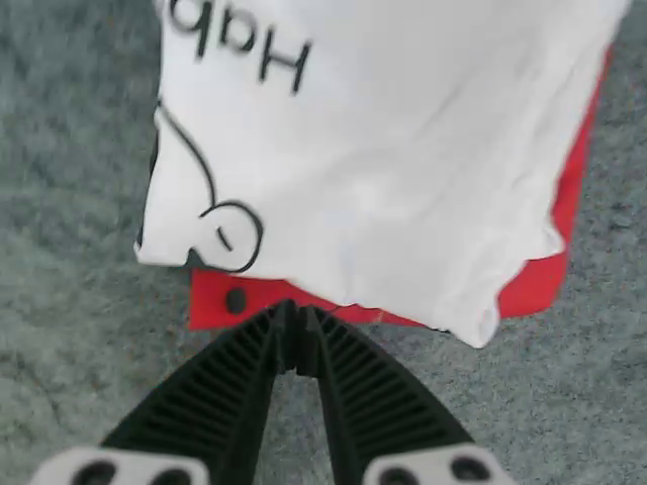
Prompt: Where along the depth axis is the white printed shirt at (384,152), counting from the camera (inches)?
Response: 6.7 in

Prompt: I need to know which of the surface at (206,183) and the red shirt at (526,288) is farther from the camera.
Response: the red shirt at (526,288)

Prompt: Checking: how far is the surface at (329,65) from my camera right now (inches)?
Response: 6.3 in

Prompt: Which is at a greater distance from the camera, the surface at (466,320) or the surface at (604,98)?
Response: the surface at (604,98)

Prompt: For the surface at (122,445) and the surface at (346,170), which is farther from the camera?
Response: the surface at (346,170)

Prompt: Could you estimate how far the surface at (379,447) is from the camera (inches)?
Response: 3.3 in

